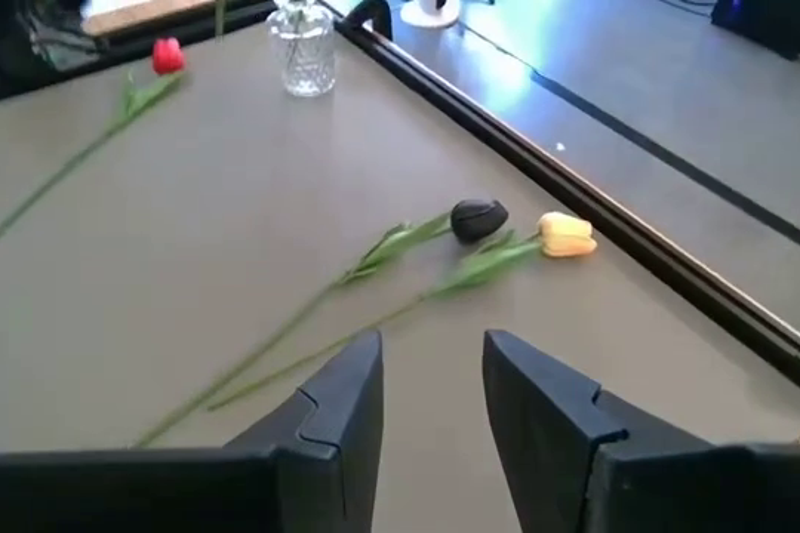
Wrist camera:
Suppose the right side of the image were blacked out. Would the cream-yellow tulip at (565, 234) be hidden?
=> yes
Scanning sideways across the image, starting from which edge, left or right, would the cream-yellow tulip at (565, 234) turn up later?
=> left
